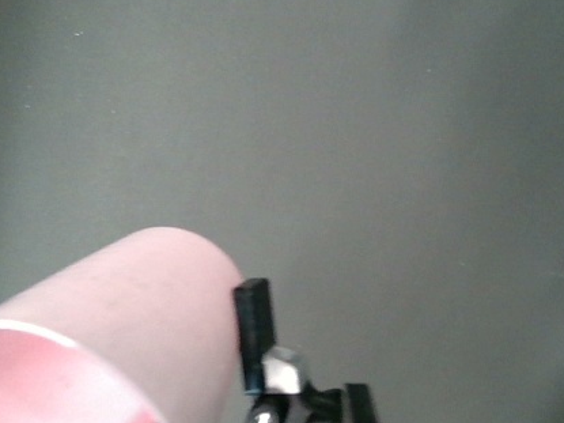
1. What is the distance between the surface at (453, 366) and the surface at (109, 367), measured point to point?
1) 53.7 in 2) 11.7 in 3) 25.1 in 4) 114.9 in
3)
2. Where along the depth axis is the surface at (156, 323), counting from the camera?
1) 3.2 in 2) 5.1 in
2)
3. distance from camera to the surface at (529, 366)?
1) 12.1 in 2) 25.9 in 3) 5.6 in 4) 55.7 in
2)
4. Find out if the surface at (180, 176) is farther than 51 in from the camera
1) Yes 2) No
2)
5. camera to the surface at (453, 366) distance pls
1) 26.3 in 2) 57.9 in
1)
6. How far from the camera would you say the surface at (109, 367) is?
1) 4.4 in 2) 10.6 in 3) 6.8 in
1)
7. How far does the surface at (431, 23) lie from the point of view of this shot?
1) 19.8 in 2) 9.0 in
1)
